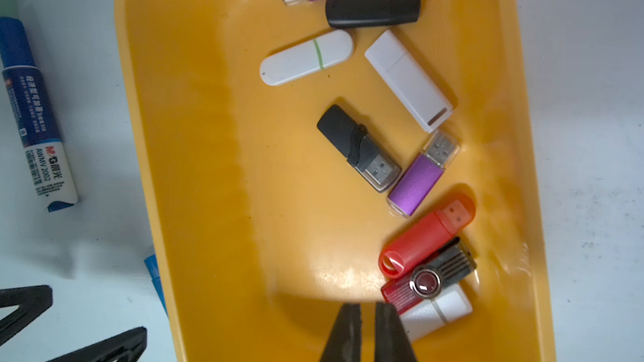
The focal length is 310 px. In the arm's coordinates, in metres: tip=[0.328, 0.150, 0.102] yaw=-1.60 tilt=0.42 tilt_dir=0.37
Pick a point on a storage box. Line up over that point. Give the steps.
Storage box: pixel (210, 107)
Going straight down, the gripper lands at: (385, 221)
Offset right in the image ~ -0.103 m
Offset up in the image ~ 0.063 m
Image right, in the arm's axes = (cos(yaw), sin(yaw)) = (cos(-1.60), sin(-1.60)) = (-0.029, -1.000)
Image up, in the arm's axes = (-sin(yaw), cos(yaw)) = (1.000, -0.029)
Move = offset right * image right + offset up * image up = -0.103 * (-0.029, -1.000) + 0.063 * (1.000, -0.029) = (0.066, 0.101) m
Target = tip + move = (0.328, 0.150) + (0.066, 0.101) = (0.394, 0.251) m
Distance to move = sqrt(0.066**2 + 0.101**2) = 0.121 m
Lined up to begin with (within 0.02 m)? 0.121 >= 0.02, so no
